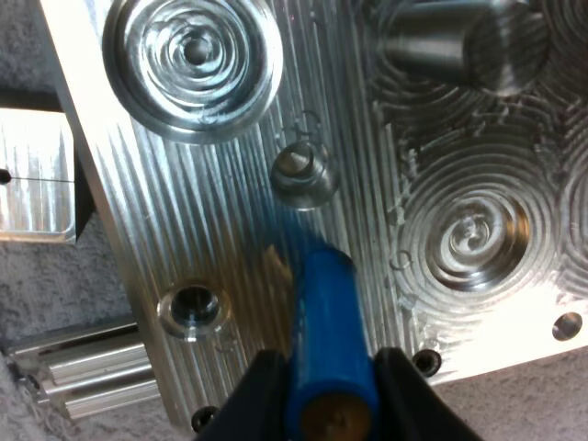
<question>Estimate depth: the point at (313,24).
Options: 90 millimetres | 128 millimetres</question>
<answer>128 millimetres</answer>
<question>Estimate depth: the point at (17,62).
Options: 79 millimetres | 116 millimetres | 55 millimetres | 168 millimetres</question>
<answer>168 millimetres</answer>
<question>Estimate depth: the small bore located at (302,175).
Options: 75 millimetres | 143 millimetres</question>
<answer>143 millimetres</answer>
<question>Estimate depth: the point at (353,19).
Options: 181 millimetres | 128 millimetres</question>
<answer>128 millimetres</answer>
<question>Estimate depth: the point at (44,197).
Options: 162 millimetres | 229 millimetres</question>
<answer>162 millimetres</answer>
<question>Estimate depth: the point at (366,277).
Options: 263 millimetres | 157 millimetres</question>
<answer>157 millimetres</answer>
